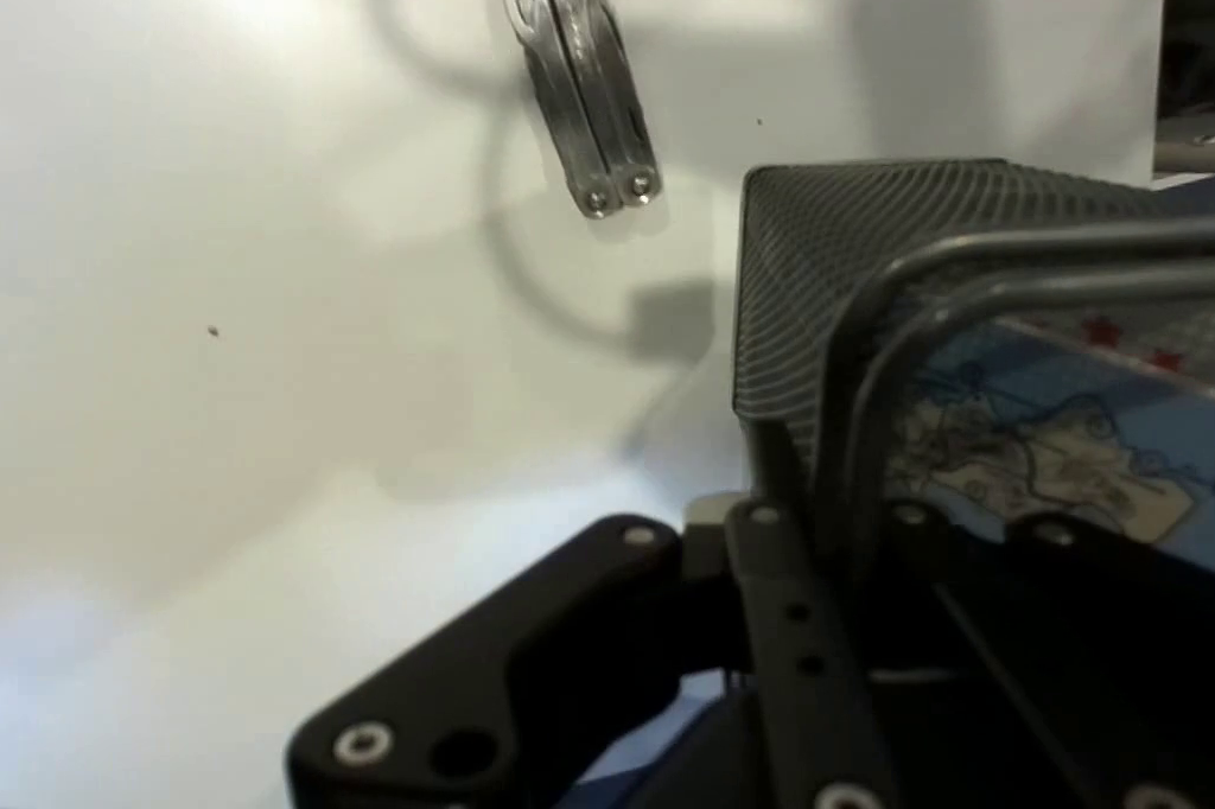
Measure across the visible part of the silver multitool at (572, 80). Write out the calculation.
Real span ≈ 3.5 cm
Edges: (532, 93), (628, 63)
Apparent span = √((628 − 532)² + (93 − 63)²) = 101 px
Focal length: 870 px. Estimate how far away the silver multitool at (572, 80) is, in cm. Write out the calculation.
Depth = focal length × real span / apparent span = 870 × 3.5 / 101 = 30.1 cm
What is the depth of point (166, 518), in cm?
35.3
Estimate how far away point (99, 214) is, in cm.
30.4
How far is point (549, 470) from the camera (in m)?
0.37
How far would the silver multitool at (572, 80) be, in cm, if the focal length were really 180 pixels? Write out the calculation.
Depth = focal length × real span / apparent span = 180 × 3.5 / 101 = 6.2 cm
